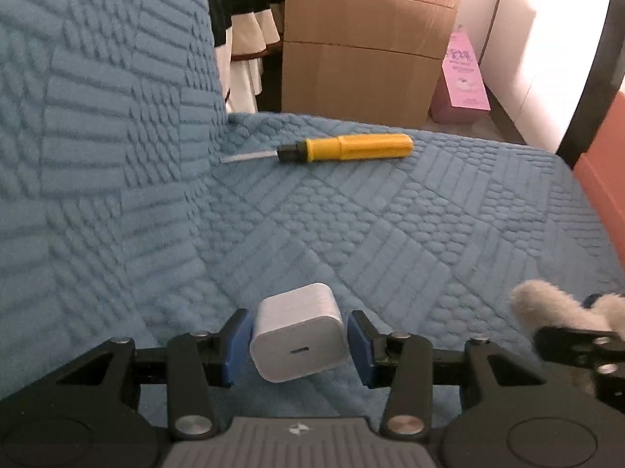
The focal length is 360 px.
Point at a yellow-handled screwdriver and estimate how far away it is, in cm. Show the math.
Pixel: (348, 147)
Endpoints: (244, 153), (413, 144)
Apparent span = sqrt((413 - 244)^2 + (153 - 144)^2) = 169 px
True span ≈ 14.4 cm
Depth = focal length * true span / apparent span = 360 * 14.4 / 169 = 30.7 cm
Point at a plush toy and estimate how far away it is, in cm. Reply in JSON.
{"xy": [540, 304], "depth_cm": 15.9}
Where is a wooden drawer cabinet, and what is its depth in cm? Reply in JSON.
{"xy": [364, 28], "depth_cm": 72.9}
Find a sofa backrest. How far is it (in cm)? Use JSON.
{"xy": [62, 125], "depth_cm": 11.8}
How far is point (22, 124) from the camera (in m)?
0.094
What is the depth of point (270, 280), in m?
0.223
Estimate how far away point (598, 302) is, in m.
0.153
